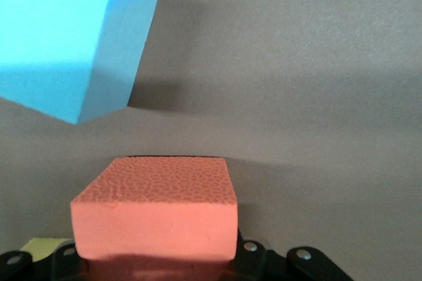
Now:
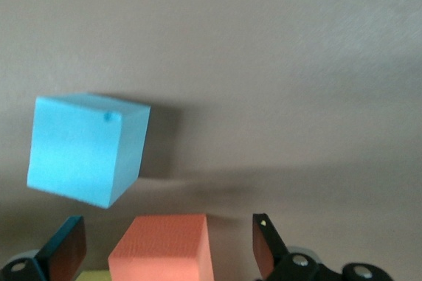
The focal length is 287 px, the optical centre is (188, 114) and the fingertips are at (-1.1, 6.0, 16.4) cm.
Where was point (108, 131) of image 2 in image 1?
out of view
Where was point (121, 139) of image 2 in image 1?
out of view
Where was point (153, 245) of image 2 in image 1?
[153, 187]
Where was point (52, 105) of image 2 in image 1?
out of view
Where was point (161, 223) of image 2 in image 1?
[159, 164]
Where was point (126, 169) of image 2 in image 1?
[113, 75]
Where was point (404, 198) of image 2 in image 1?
out of view
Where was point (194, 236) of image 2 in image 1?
[220, 178]
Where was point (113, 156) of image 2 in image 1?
[96, 27]
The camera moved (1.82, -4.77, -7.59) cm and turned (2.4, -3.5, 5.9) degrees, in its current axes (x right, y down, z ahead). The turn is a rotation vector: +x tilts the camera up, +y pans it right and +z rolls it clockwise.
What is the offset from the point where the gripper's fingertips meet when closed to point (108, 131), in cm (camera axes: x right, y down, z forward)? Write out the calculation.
Same point in image 1: out of view, so can't triangulate
Depth ~ 17.3 cm
Right of the camera = (x - centre x) * depth / focal length = (108 - 188) * 17.3 / 287 = -4.8 cm
Down from the camera = (y - centre y) * depth / focal length = (131 - 114) * 17.3 / 287 = 1.0 cm
Offset = (right, down, depth) - fingertips = (-4.8, 1.0, 17.3) - (-1.1, 6.0, 16.4) = (-3.7, -5.0, 0.9) cm
Between the fingers? no
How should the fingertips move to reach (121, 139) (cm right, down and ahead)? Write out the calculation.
Same point in image 1: out of view, so can't triangulate
Depth ~ 17.6 cm
Right of the camera = (x - centre x) * depth / focal length = (121 - 188) * 17.6 / 287 = -4.1 cm
Down from the camera = (y - centre y) * depth / focal length = (139 - 114) * 17.6 / 287 = 1.5 cm
Offset = (right, down, depth) - fingertips = (-4.1, 1.5, 17.6) - (-1.1, 6.0, 16.4) = (-3.0, -4.5, 1.2) cm
Between the fingers? no
